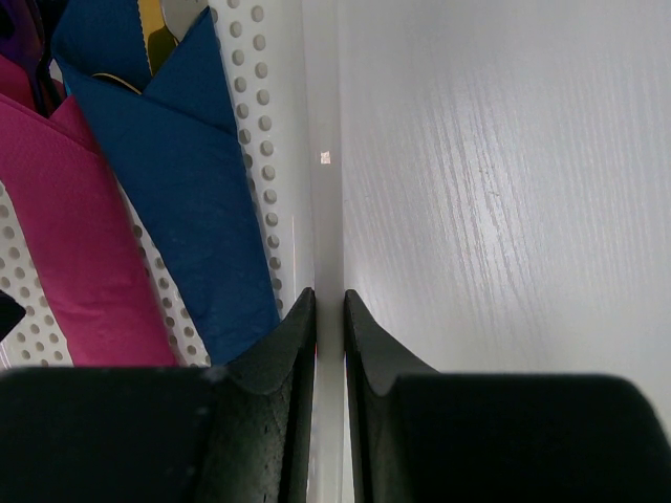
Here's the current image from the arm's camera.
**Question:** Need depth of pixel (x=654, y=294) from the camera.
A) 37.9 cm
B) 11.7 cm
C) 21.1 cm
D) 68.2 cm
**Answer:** C

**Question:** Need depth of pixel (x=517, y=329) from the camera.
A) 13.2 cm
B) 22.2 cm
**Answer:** B

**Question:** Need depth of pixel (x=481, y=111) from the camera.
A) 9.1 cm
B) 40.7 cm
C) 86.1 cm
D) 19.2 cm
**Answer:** D

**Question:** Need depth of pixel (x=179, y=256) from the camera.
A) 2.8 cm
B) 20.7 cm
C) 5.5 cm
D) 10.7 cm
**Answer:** B

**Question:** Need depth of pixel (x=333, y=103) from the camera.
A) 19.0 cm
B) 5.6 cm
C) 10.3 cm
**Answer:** A

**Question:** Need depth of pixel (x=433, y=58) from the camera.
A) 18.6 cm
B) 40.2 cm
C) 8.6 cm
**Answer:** A

